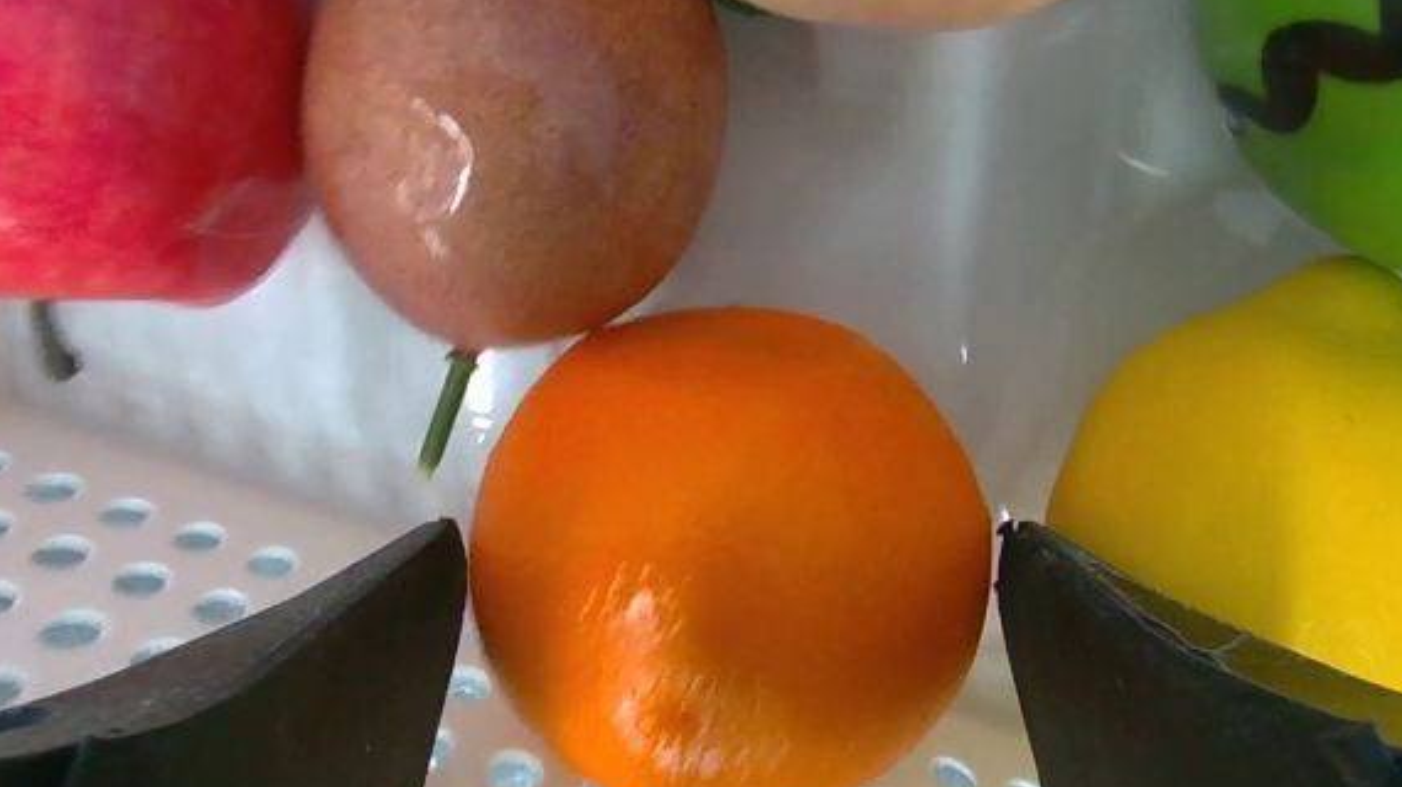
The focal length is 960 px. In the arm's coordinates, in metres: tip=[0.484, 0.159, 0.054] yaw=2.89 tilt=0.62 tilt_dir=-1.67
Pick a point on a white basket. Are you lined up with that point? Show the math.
White basket: pixel (102, 571)
Spot straight below the gripper: (728, 534)
Offset right in the image ≈ -0.114 m
Offset up in the image ≈ -0.015 m
Image right, in the arm's axes = (cos(yaw), sin(yaw)) = (cos(2.89), sin(2.89)) = (-0.969, 0.249)
Image up, in the arm's axes = (-sin(yaw), cos(yaw)) = (-0.249, -0.969)
Move = offset right × image right + offset up × image up = -0.114 × (-0.969, 0.249) + (-0.015) × (-0.249, -0.969) = (0.114, -0.014) m
Target = tip + move = (0.484, 0.159) + (0.114, -0.014) = (0.598, 0.145) m
Distance to move = √(0.114² + (-0.014)²) = 0.115 m
Lined up (within 0.02 m)? 0.115 ≥ 0.02, so no
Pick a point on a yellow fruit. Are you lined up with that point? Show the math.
Yellow fruit: pixel (1292, 473)
Spot straight below the gripper: (728, 534)
Offset right in the image ≈ 0.075 m
Offset up in the image ≈ 0.017 m
Image right, in the arm's axes = (cos(yaw), sin(yaw)) = (cos(2.89), sin(2.89)) = (-0.969, 0.249)
Image up, in the arm's axes = (-sin(yaw), cos(yaw)) = (-0.249, -0.969)
Move = offset right × image right + offset up × image up = 0.075 × (-0.969, 0.249) + 0.017 × (-0.249, -0.969) = (-0.077, 0.002) m
Target = tip + move = (0.484, 0.159) + (-0.077, 0.002) = (0.407, 0.161) m
Distance to move = √((-0.077)² + 0.002²) = 0.077 m
Lined up (within 0.02 m)? 0.077 ≥ 0.02, so no
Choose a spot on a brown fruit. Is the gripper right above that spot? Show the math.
Brown fruit: pixel (515, 104)
Spot straight below the gripper: (728, 534)
Offset right in the image ≈ -0.025 m
Offset up in the image ≈ 0.063 m
Image right, in the arm's axes = (cos(yaw), sin(yaw)) = (cos(2.89), sin(2.89)) = (-0.969, 0.249)
Image up, in the arm's axes = (-sin(yaw), cos(yaw)) = (-0.249, -0.969)
Move = offset right × image right + offset up × image up = -0.025 × (-0.969, 0.249) + 0.063 × (-0.249, -0.969) = (0.009, -0.067) m
Target = tip + move = (0.484, 0.159) + (0.009, -0.067) = (0.493, 0.092) m
Distance to move = √(0.009² + (-0.067)²) = 0.068 m
Lined up (within 0.02 m)? 0.068 ≥ 0.02, so no
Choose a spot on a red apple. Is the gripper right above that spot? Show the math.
Red apple: pixel (102, 67)
Spot straight below the gripper: (728, 534)
Offset right in the image ≈ -0.072 m
Offset up in the image ≈ 0.067 m
Image right, in the arm's axes = (cos(yaw), sin(yaw)) = (cos(2.89), sin(2.89)) = (-0.969, 0.249)
Image up, in the arm's axes = (-sin(yaw), cos(yaw)) = (-0.249, -0.969)
Move = offset right × image right + offset up × image up = -0.072 × (-0.969, 0.249) + 0.067 × (-0.249, -0.969) = (0.053, -0.083) m
Target = tip + move = (0.484, 0.159) + (0.053, -0.083) = (0.537, 0.076) m
Distance to move = √(0.053² + (-0.083)²) = 0.098 m
Lined up (within 0.02 m)? 0.098 ≥ 0.02, so no
